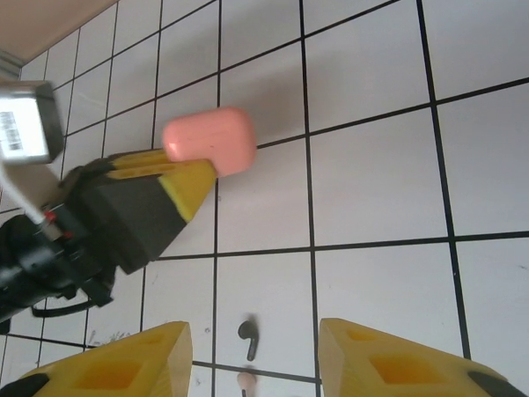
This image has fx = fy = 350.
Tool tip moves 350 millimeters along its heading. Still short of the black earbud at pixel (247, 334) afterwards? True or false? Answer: False
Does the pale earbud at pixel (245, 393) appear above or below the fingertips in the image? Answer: In the image, the pale earbud at pixel (245, 393) is below the fingertips.
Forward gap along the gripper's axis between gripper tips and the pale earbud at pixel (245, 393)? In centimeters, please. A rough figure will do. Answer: About 12 centimeters, forward only.
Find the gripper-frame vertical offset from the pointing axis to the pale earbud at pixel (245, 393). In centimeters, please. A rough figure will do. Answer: Move the gripper 19 centimeters down.
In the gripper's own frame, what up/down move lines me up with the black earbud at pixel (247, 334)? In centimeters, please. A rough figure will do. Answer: Move the gripper 15 centimeters down.
